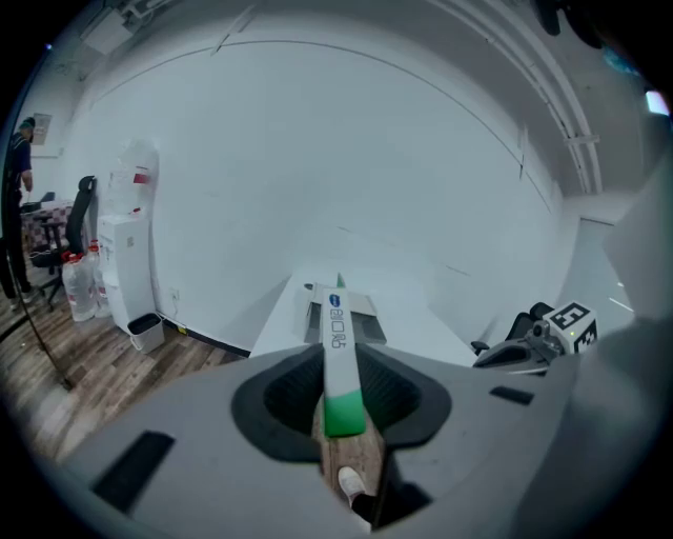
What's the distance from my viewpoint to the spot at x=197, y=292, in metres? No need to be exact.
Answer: 0.80 m.
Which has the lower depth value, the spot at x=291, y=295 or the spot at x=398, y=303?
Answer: The spot at x=291, y=295.
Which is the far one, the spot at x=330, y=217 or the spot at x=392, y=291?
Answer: The spot at x=392, y=291.
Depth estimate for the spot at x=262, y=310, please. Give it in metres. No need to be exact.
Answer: 0.87 m.
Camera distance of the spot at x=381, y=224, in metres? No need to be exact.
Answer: 0.80 m.
